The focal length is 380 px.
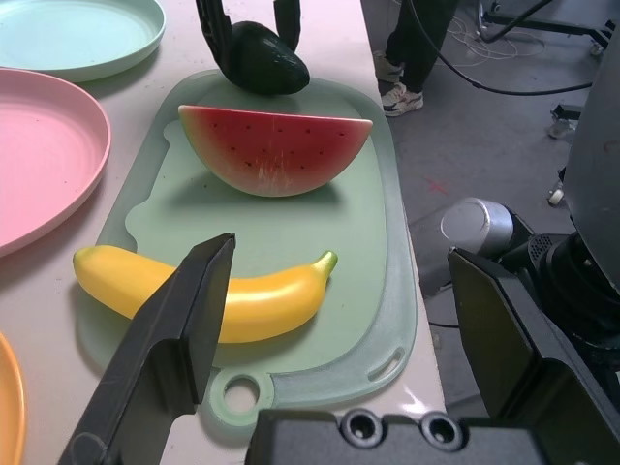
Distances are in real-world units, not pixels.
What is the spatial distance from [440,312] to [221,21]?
107.3 centimetres

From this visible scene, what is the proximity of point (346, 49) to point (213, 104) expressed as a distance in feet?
0.673

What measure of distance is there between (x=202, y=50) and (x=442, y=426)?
1.504 feet

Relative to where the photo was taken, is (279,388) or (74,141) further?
(74,141)

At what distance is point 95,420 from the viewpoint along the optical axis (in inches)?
2.47

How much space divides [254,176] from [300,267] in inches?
3.21

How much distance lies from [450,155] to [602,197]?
1472 mm

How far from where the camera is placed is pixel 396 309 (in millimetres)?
254

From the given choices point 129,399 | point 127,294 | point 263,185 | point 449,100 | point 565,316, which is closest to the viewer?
point 129,399

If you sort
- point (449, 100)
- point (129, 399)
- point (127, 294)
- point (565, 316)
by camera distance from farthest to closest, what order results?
point (449, 100), point (565, 316), point (127, 294), point (129, 399)

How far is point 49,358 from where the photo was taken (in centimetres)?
21.1

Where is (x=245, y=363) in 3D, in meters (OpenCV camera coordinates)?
(-0.036, 0.074, 0.219)

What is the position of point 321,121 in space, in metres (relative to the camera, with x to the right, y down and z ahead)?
(0.008, -0.076, 0.257)

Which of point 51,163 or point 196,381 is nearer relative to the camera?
point 196,381

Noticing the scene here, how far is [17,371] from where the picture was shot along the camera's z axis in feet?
0.604

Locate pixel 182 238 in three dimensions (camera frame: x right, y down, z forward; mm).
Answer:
(-88, 3, 266)

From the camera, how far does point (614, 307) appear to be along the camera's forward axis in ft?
1.155

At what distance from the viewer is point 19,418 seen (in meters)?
0.176

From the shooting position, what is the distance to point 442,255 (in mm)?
529

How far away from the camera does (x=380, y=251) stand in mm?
281

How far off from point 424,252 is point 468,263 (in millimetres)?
455

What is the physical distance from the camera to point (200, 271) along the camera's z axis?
97mm

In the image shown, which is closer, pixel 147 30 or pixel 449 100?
pixel 147 30
